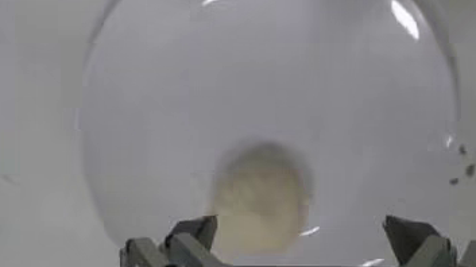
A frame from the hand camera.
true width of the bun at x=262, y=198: 8.8 cm.
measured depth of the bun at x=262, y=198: 38.7 cm.
